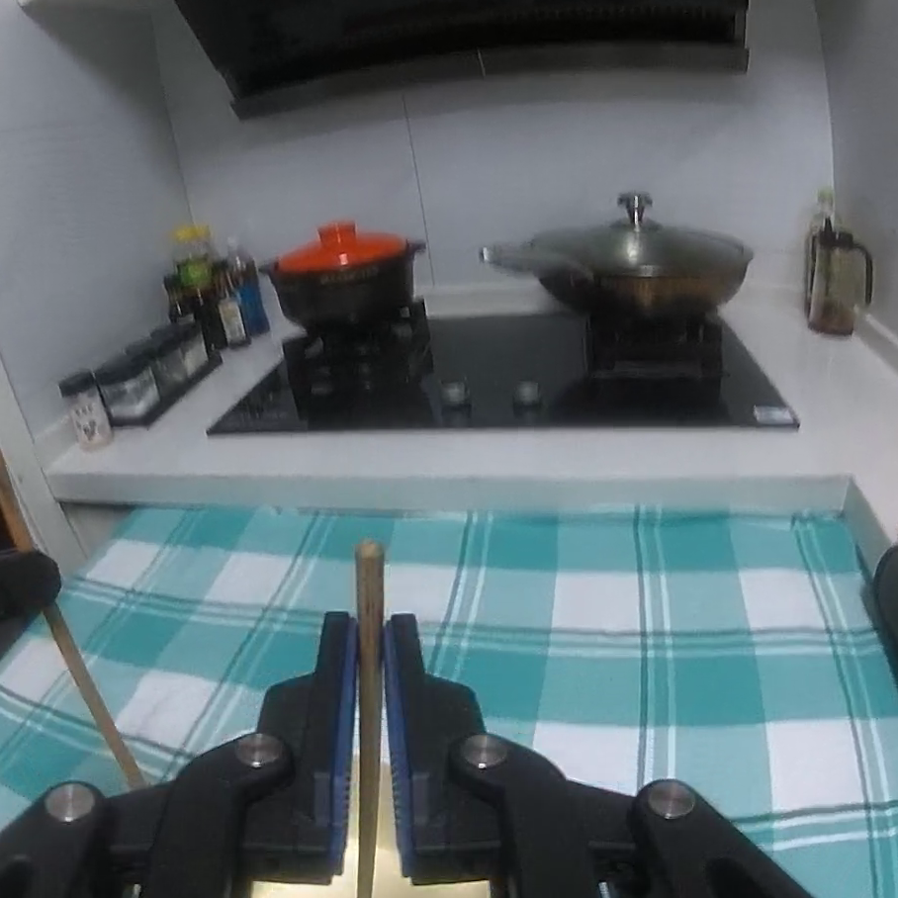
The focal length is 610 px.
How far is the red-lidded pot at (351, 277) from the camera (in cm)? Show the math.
Physical size ≈ 20.1 cm
Edge pixels: (272, 281), (413, 266)
Apparent size = √((413 − 272)² + (281 − 266)²) = 142 px
Depth = focal length × physical size / apparent size = 610 × 20.1 / 142 = 86.3 cm
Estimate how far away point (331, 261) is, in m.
0.80
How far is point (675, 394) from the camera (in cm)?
67.1
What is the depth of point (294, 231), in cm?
112.2
